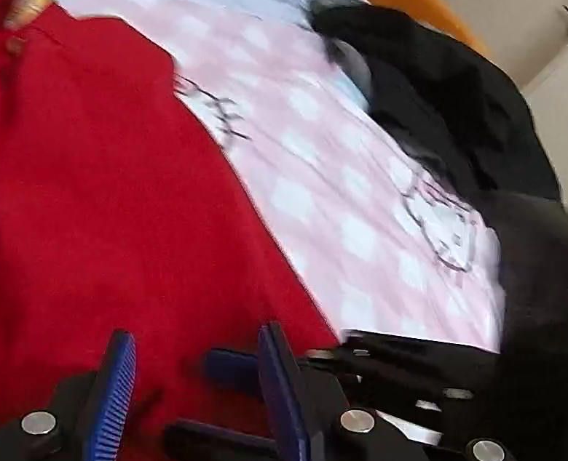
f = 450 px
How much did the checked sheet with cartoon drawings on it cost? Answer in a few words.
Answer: Can't tell from the photo.
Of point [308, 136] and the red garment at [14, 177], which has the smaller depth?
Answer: red garment at [14, 177]
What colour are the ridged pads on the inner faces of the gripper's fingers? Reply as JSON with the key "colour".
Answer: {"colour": "blue"}
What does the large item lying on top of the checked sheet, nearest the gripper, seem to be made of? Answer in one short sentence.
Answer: It seems to be made of fabric.
